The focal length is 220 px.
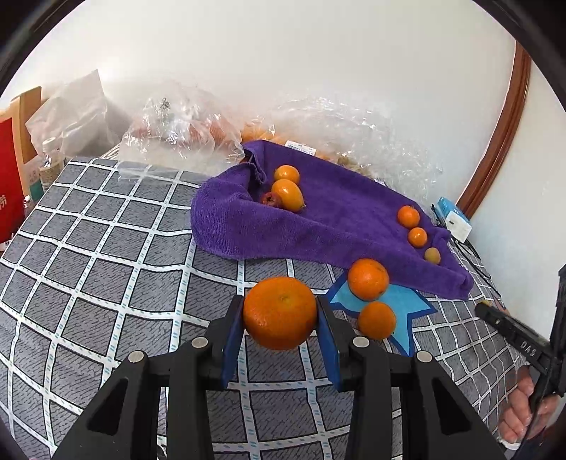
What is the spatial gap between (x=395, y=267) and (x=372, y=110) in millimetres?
403

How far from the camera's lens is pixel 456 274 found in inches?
8.62

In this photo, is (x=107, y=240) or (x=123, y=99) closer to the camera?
(x=107, y=240)

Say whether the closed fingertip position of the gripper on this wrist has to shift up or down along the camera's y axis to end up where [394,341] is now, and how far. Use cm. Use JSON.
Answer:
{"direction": "down", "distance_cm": 5.2}

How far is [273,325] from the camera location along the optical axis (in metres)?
0.095

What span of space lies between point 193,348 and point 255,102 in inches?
18.50

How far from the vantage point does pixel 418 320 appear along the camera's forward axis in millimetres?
193

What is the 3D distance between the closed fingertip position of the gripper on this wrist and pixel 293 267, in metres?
0.063

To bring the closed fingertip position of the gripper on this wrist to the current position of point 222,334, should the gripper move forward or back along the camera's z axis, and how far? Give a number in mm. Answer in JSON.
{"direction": "back", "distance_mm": 49}

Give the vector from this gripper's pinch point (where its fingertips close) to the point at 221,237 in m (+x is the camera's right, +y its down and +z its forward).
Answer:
(-0.043, -0.041, 0.028)

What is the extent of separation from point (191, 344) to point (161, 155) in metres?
0.251

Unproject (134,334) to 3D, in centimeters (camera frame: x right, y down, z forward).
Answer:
(-8.9, 5.5, 10.4)

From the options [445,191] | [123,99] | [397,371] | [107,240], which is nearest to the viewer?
[397,371]

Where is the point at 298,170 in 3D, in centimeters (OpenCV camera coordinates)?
(3.0, -12.0, 33.4)

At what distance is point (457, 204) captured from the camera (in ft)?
1.881

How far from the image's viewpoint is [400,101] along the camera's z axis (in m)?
0.381

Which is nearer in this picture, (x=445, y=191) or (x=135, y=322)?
(x=135, y=322)

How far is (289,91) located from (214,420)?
1.693 ft

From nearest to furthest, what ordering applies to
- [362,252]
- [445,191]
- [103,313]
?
[103,313] < [362,252] < [445,191]

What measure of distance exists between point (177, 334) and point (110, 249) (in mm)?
93

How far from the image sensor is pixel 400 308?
19.7 cm

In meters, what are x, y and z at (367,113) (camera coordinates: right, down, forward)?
(0.168, -0.255, 0.339)

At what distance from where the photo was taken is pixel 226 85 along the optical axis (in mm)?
358

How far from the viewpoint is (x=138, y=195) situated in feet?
0.615

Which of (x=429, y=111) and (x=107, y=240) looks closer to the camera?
(x=107, y=240)

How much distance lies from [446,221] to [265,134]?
0.492m

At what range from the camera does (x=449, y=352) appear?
166mm
